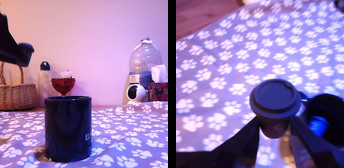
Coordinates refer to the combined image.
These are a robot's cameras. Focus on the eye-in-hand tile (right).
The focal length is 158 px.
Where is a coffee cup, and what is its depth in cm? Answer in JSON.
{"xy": [275, 98], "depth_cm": 10.6}
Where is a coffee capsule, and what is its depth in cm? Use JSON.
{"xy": [318, 126], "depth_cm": 27.1}
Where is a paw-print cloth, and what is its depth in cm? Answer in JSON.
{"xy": [224, 70], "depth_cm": 36.6}
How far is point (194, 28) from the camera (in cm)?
44.0
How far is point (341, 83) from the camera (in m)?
0.38
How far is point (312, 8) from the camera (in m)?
0.56
